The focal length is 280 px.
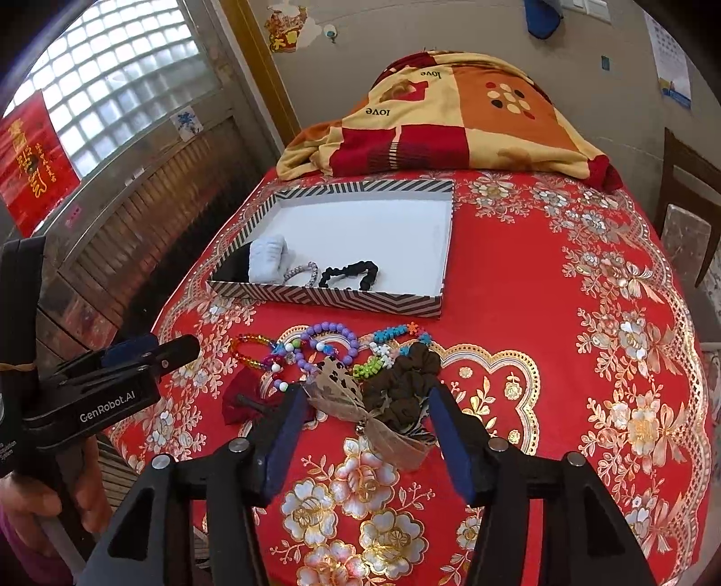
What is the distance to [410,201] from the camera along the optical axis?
1.328ft

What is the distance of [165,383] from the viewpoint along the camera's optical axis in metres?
0.323

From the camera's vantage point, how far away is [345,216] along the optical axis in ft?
1.375

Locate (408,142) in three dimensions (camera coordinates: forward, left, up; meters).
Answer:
(0.438, -0.084, 0.330)

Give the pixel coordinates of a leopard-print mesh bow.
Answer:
[356,406]

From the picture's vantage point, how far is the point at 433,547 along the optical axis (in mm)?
160

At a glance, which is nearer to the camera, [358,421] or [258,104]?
[358,421]

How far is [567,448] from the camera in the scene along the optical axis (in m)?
0.172

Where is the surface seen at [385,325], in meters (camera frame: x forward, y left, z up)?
(0.288, -0.024, -0.006)

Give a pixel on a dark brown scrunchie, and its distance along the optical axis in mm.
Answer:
[406,383], 226 mm

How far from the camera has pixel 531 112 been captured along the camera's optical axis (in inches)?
15.72

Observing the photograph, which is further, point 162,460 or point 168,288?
point 168,288

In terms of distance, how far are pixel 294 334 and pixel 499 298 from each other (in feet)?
0.761

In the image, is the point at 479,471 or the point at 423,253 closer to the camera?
the point at 479,471

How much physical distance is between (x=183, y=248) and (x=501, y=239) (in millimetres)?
659

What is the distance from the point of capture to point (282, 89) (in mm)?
659

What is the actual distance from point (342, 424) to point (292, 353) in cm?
9.9

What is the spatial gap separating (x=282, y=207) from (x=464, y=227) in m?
0.337

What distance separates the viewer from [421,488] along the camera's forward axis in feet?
0.632
